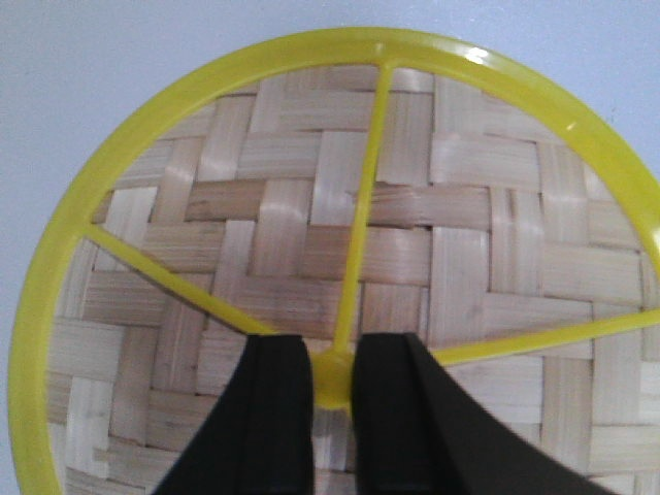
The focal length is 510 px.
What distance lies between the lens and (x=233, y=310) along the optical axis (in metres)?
0.151

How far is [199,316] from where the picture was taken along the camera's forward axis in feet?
0.499

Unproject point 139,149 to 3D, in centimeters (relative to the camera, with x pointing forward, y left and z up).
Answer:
(17.2, 6.3, 2.9)

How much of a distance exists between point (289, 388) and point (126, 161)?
0.365 feet

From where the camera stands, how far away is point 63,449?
6.02 inches

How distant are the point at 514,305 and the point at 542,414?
0.030 meters

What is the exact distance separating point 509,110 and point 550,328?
72 millimetres

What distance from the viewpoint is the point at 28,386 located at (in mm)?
157

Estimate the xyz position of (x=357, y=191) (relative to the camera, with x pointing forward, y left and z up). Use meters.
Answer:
(0.158, -0.010, 0.014)

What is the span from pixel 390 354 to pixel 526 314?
6.0 centimetres

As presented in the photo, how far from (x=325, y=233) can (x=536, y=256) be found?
63 mm

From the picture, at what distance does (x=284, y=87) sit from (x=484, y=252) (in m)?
0.086

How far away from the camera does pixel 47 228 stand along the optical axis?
0.165 metres

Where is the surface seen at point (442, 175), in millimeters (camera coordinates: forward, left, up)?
(159, -36, 19)

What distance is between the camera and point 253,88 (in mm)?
176

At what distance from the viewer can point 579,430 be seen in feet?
0.457

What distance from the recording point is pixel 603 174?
6.37 inches

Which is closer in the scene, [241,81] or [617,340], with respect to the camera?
[617,340]

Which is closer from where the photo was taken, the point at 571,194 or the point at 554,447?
the point at 554,447

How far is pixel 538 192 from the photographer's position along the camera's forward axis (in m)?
0.158

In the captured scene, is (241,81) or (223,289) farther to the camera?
(241,81)
